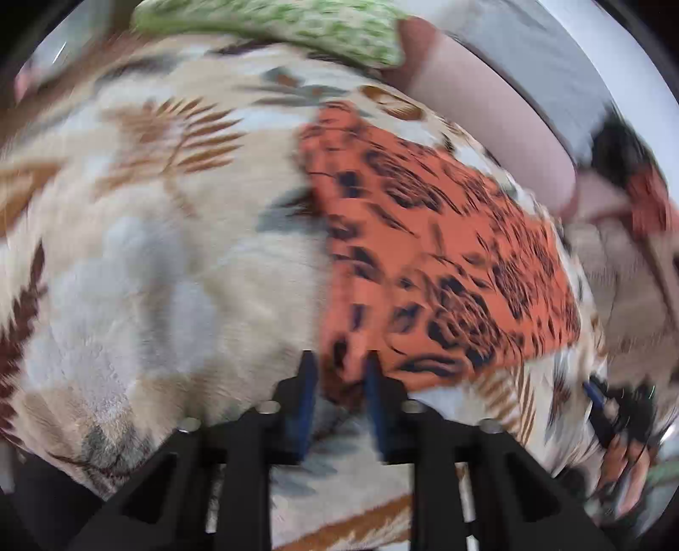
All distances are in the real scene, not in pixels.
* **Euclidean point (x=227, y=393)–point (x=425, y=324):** 4.2 in
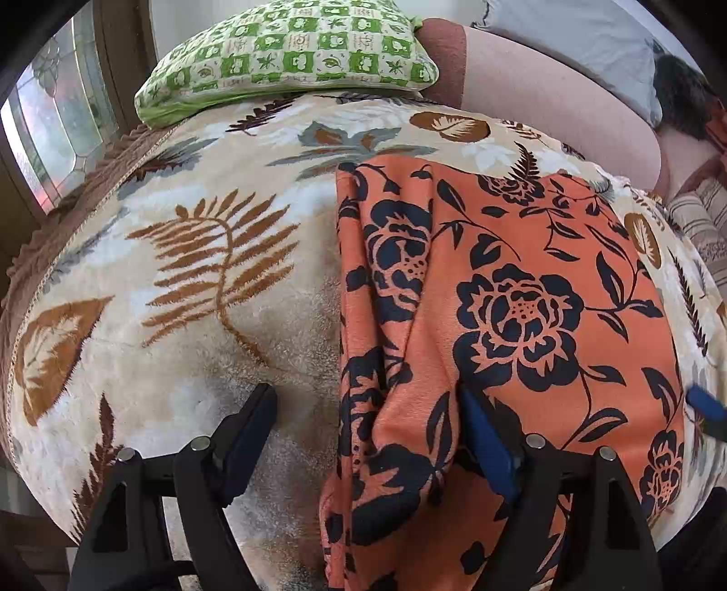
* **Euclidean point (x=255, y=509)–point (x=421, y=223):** 6.1 in
